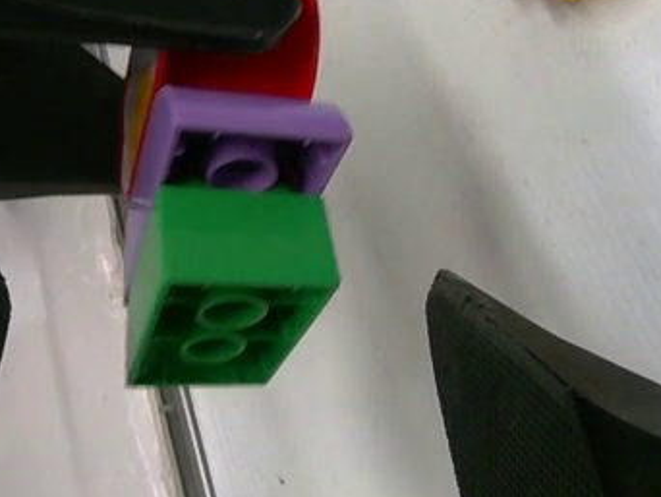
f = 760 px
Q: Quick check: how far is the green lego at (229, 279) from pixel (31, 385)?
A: 18.1 in
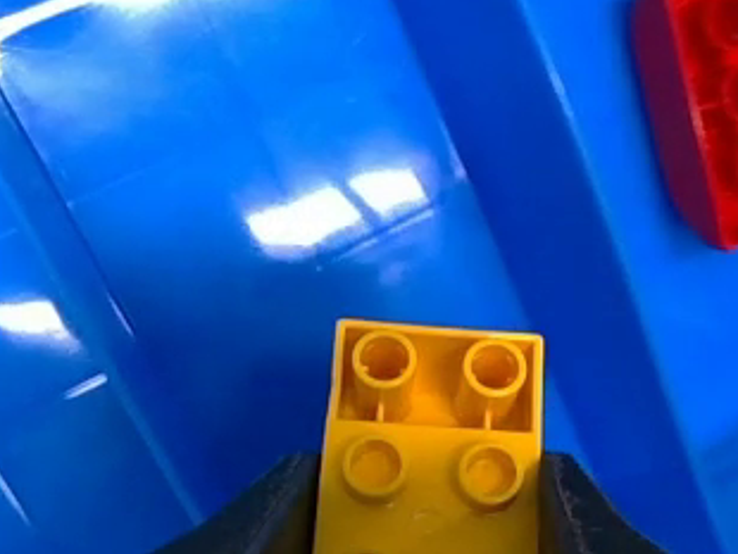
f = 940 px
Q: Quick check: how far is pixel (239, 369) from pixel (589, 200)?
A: 3.3 in
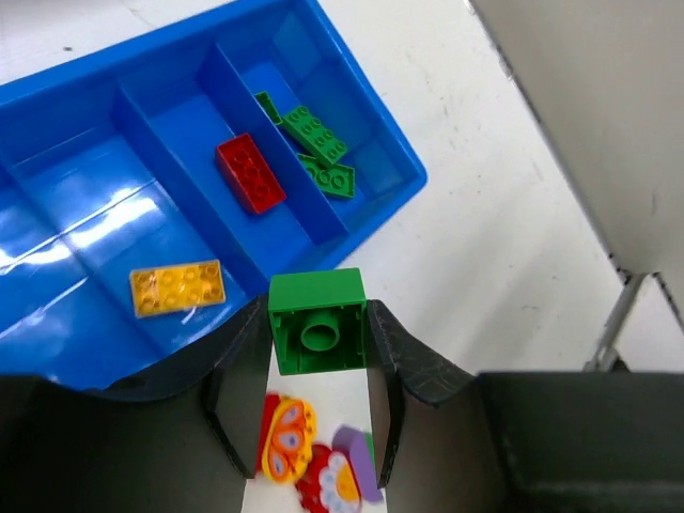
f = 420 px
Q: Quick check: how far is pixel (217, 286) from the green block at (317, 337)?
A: 7.6 in
